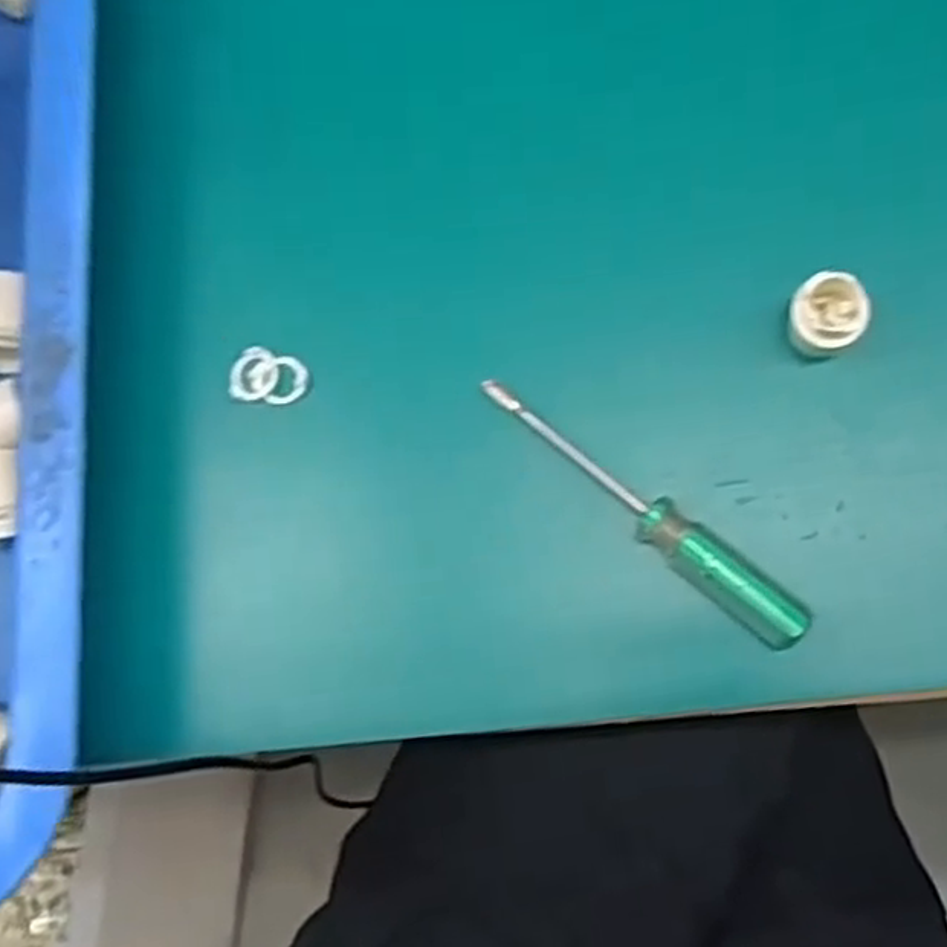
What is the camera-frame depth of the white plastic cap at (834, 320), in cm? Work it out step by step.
Edge pixels: (828, 270), (828, 358)
Real span parallel to the image plane ≈ 2.5 cm
Apparent span = 358 - 270 = 88 px
Focal length ≈ 1050 px
Distance = focal length * real span / apparent span = 1050 * 2.5 / 88 = 29.8 cm
